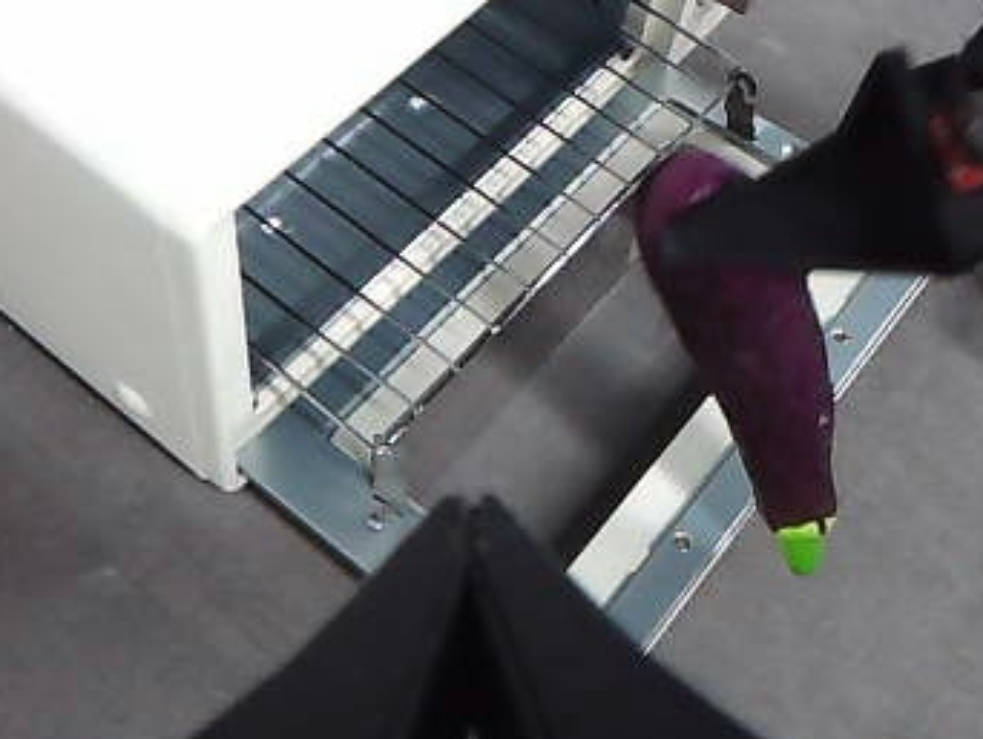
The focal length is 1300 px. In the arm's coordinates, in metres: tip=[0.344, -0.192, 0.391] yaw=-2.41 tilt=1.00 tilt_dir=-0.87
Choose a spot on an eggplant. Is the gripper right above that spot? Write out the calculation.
Eggplant: pixel (748, 337)
Where the gripper would land: below the picture
Error right in the picture ≈ 0.094 m
Error up in the picture ≈ 0.172 m
Picture right, in the arm's axes = (cos(yaw), sin(yaw)) = (cos(-2.41), sin(-2.41)) = (-0.744, -0.668)
Picture up, in the arm's axes = (-sin(yaw), cos(yaw)) = (0.668, -0.744)
Move = error right × picture right + error up × picture up = 0.094 × (-0.744, -0.668) + 0.172 × (0.668, -0.744) = (0.045, -0.191) m
New position = tip + move = (0.344, -0.192) + (0.045, -0.191) = (0.389, -0.383) m
Length of the move = √(0.045² + (-0.191)²) = 0.196 m
Lined up (within 0.02 m)? 0.196 ≥ 0.02, so no
